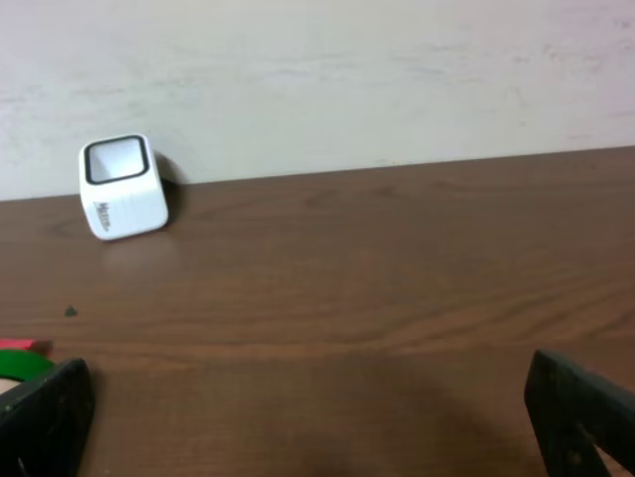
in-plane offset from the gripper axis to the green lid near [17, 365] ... left by 17 cm, down by 10 cm
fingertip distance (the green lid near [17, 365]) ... 23 cm
